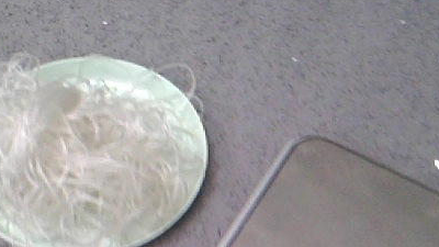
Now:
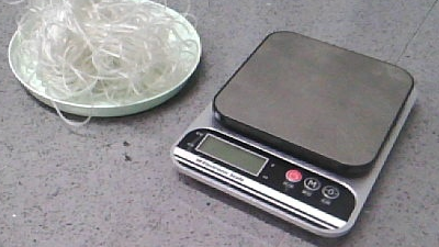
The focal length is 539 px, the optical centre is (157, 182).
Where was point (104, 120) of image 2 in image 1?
out of view
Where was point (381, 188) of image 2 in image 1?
out of view
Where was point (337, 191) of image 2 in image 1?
out of view
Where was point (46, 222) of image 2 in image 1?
out of view
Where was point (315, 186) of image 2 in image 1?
out of view
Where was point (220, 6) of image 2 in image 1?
[233, 61]
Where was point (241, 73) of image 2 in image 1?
[258, 211]
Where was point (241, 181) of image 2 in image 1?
out of view
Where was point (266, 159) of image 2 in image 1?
out of view
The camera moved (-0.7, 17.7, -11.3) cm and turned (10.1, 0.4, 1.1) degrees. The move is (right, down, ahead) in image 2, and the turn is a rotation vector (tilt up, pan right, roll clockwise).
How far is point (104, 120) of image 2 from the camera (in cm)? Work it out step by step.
Match in image 1: out of view, so can't triangulate
Depth ≈ 48.1 cm
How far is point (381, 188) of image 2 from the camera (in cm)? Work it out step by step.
Match in image 1: out of view, so can't triangulate
Depth ≈ 43.0 cm
